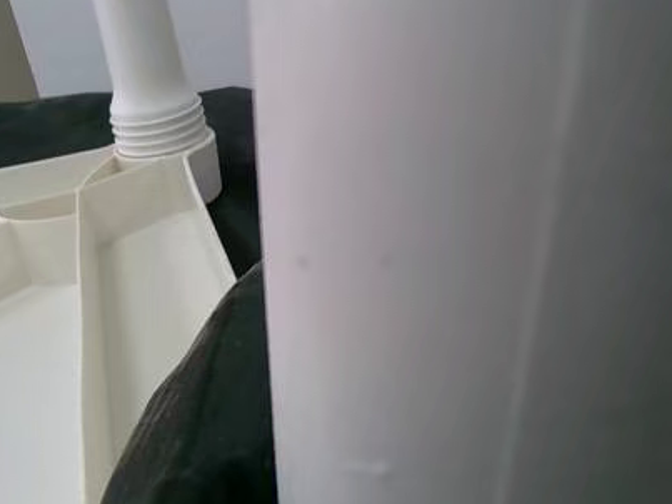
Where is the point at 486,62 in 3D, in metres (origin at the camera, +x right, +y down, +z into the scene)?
(0.010, -0.012, 0.042)

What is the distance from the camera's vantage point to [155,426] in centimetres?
6.6

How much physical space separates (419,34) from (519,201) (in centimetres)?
1.3

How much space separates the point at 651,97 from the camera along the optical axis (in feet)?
0.133

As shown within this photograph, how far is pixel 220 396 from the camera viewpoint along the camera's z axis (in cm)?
6.5

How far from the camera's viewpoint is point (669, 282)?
0.153 feet

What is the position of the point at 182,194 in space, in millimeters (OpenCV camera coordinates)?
(-90, -34, 402)

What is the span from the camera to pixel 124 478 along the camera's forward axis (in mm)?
64

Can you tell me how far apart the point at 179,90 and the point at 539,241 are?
0.387m

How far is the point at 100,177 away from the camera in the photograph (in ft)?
1.272

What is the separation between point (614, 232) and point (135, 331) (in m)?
0.284

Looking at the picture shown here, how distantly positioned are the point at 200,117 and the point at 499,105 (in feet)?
1.289

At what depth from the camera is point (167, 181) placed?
0.397m

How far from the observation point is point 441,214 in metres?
0.047

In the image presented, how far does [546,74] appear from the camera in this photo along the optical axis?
0.041 metres

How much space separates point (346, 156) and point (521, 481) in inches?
1.22

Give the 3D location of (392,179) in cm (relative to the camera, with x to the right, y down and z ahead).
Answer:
(0.4, -0.5, 4.8)

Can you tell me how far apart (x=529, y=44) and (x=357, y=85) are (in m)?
0.012
